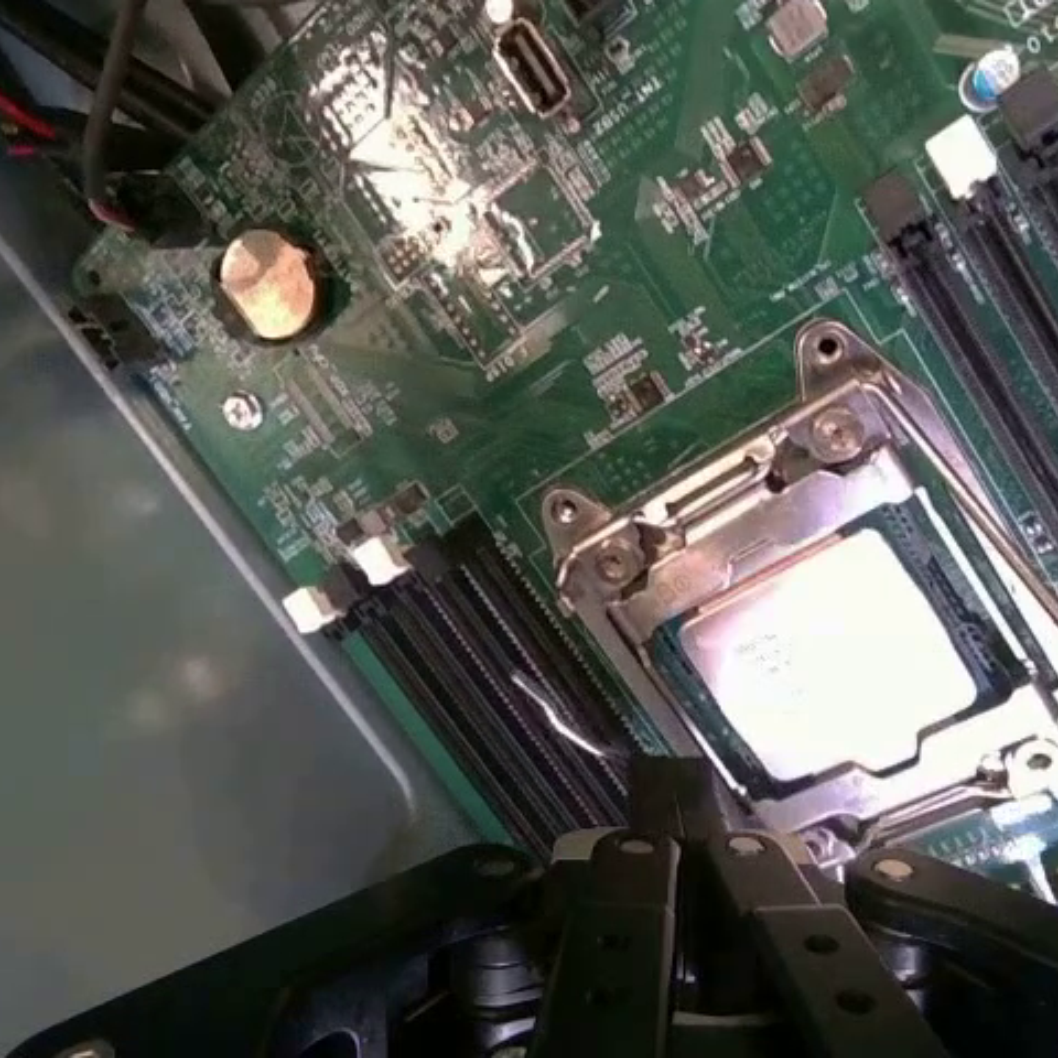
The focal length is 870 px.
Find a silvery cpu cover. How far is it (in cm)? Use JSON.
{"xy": [653, 576], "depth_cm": 15.8}
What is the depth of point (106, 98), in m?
0.13
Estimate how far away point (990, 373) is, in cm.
13.7
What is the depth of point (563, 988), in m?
0.08
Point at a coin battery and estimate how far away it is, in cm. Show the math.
Pixel: (265, 283)
Opposite edges: (237, 235), (308, 328)
Size in pixels = sqrt((308 - 237)^2 + (328 - 235)^2) = 117 px
True size: about 2.1 cm
Distance = focal length * true size / size in pixels = 870 * 2.1 / 117 = 15.6 cm
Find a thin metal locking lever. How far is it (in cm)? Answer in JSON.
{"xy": [563, 726], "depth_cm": 17.9}
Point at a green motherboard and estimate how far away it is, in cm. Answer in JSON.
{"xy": [556, 309], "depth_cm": 15.4}
